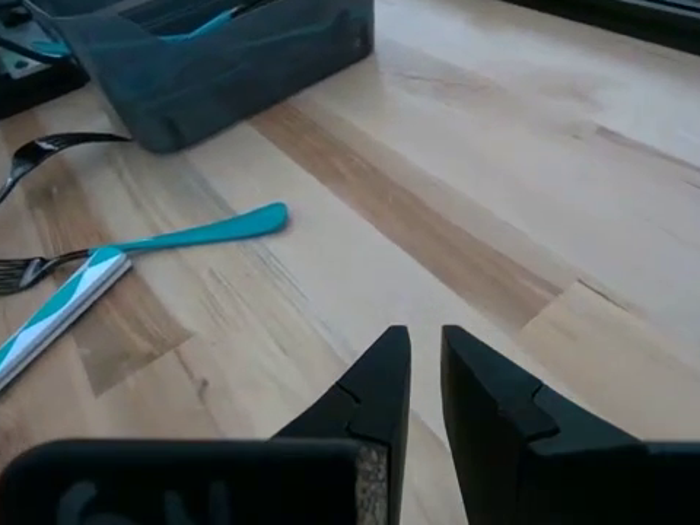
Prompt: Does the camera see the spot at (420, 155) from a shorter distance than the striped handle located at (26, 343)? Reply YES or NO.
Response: NO

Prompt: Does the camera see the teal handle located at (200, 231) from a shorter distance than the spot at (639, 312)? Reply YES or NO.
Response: NO

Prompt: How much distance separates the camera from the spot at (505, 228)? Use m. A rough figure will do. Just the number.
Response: 0.21

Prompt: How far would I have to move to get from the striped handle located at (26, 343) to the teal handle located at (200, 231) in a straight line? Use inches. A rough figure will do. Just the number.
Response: 3

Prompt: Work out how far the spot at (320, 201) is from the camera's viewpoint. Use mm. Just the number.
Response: 241

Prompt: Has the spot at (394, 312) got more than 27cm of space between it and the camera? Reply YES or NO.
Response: NO

